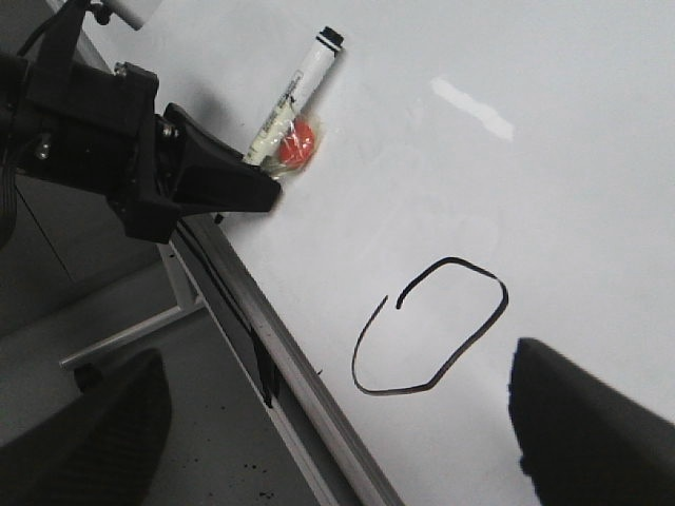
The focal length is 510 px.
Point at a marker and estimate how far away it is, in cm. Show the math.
Location: (327, 46)
Endpoints: (254, 163), (335, 32)
Span in the image = sqrt((335 - 254)**2 + (163 - 32)**2) = 154 px
Real span ~ 8.8 cm
Distance = focal length * real span / span in the image = 510 * 8.8 / 154 = 29.1 cm
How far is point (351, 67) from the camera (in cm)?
29.8
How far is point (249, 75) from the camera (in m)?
0.36
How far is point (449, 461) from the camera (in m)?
0.24
